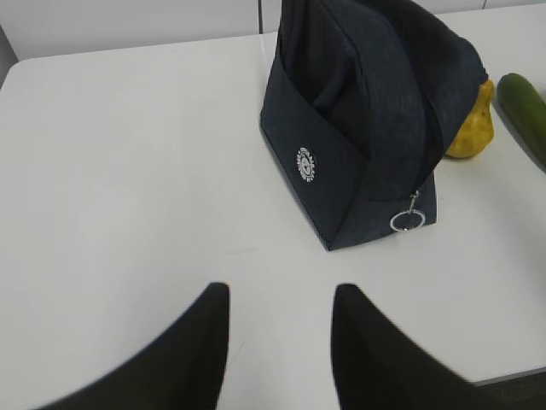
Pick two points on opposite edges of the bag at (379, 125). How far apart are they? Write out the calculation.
True span ≈ 23.1 cm
Opposite edges: (260, 125), (492, 125)
Span in the image = 492 - 260 = 232 px
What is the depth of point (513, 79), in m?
0.48
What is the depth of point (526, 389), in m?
0.29
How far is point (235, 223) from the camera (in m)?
0.39
